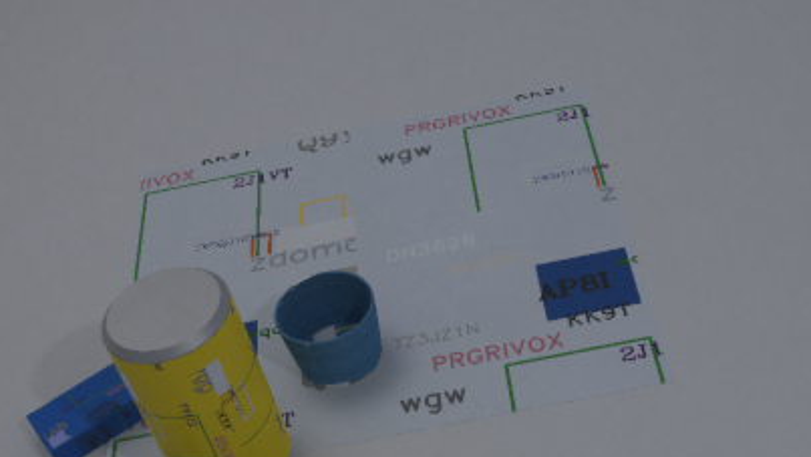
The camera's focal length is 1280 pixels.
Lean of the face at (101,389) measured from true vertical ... 90 deg
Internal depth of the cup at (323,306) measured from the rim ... 3.8 cm
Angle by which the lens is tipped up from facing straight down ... 50 deg
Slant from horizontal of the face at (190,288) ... 0 deg
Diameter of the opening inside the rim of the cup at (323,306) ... 5.5 cm
